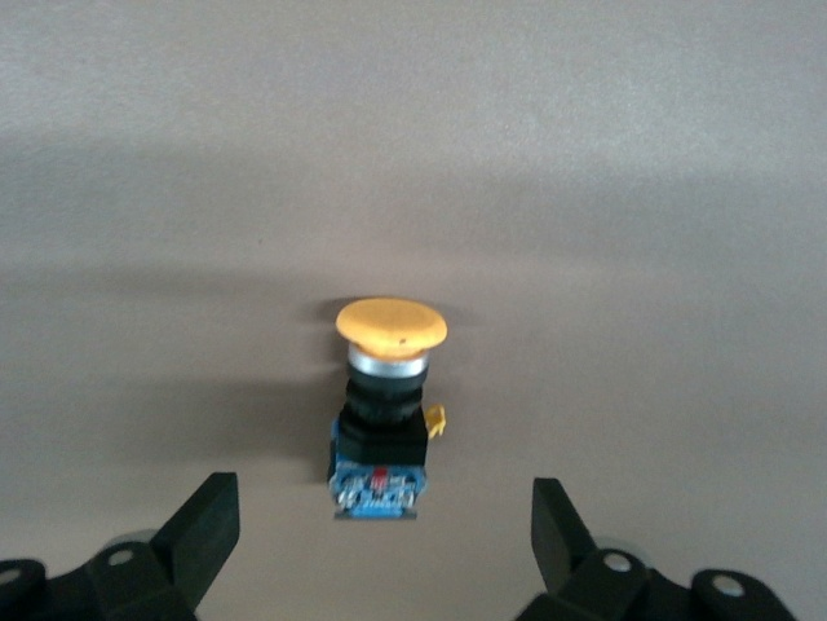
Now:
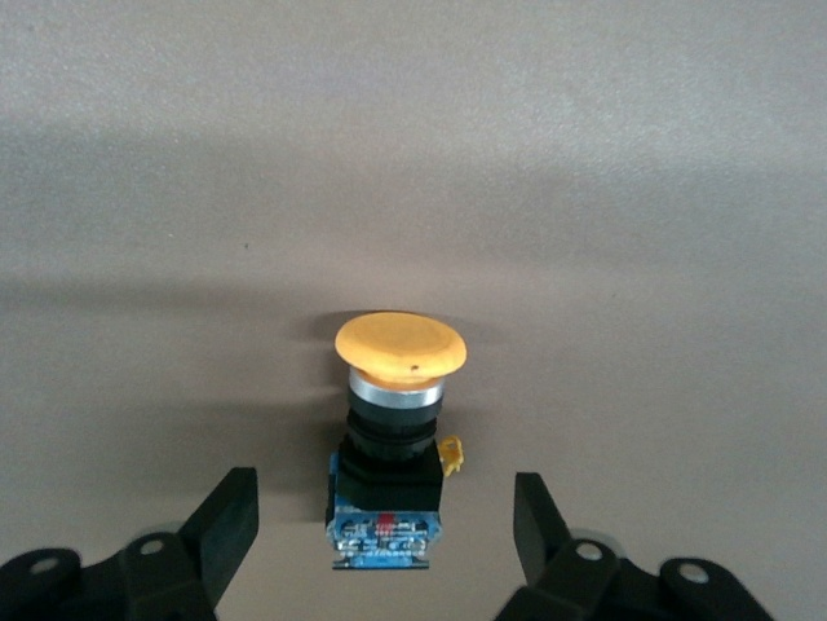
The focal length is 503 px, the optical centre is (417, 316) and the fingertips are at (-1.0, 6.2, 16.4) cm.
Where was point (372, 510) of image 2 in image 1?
[368, 465]
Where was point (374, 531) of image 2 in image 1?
[369, 483]
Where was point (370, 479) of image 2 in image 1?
[366, 439]
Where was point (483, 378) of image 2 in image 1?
[463, 355]
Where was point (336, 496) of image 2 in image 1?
[337, 454]
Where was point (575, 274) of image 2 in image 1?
[542, 266]
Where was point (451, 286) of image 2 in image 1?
[435, 276]
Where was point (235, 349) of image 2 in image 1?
[250, 331]
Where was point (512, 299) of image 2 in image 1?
[487, 287]
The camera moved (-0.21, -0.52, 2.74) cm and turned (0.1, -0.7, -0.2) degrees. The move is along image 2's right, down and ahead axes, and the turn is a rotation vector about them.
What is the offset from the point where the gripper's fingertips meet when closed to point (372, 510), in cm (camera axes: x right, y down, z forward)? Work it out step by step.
In image 1: (368, 465)
Lens distortion: small
Corrected for the turn = (368, 465) rotated by (-0.1, 0.7, 0.2) degrees = (374, 466)
Shift in y = 466 − 510 = -44 px
Pixels from centre = 466 − 316 = 150 px
Depth = (focal length × move down − pixels from centre × move ahead) ÷ shift = (503 × (-0.52) − 150 × 2.74) ÷ (-44) = (-261.56 − 411) ÷ (-44) = -672.56 ÷ (-44) = 15.3 cm
Right of the camera = (x − centre x) × depth ÷ focal length = (372 − 417) × 15.3 ÷ 503 = -1.4 cm
Down from the camera = (y − centre y) × depth ÷ focal length = (510 − 316) × 15.3 ÷ 503 = 5.9 cm
Offset = (right, down, depth) − fingertips = (-1.4, 5.9, 15.3) − (-1.0, 6.2, 16.4) = (-0.4, -0.3, -1.1) cm
Between the fingers? yes
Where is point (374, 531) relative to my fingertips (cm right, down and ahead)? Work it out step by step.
In image 1: (369, 483)
Lens distortion: small
Corrected for the turn = (369, 483) rotated by (-0.1, 0.7, 0.2) degrees = (375, 484)
Shift in y = 484 − 531 = -47 px
Pixels from centre = 484 − 316 = 168 px
Depth = (focal length × move down − pixels from centre × move ahead) ÷ shift = (503 × (-0.52) − 168 × 2.74) ÷ (-47) = (-261.56 − 460.32) ÷ (-47) = -721.88 ÷ (-47) = 15.4 cm
Right of the camera = (x − centre x) × depth ÷ focal length = (374 − 417) × 15.4 ÷ 503 = -1.3 cm
Down from the camera = (y − centre y) × depth ÷ focal length = (531 − 316) × 15.4 ÷ 503 = 6.6 cm
Offset = (right, down, depth) − fingertips = (-1.3, 6.6, 15.4) − (-1.0, 6.2, 16.4) = (-0.3, 0.4, -1.0) cm
Between the fingers? yes
